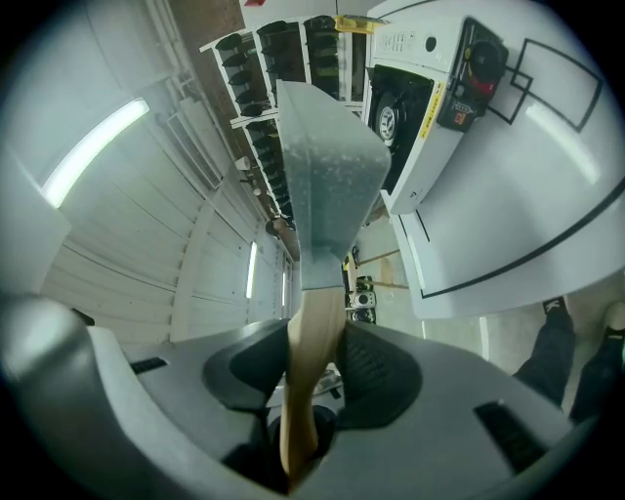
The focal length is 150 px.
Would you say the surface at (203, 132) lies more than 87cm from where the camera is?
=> Yes.
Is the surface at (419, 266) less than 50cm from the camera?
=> Yes.
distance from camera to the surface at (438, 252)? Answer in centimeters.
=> 23.6cm.
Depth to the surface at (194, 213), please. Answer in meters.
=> 1.881m.
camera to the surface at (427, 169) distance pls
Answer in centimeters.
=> 18.4cm.
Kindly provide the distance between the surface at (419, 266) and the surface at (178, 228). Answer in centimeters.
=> 245.0cm.
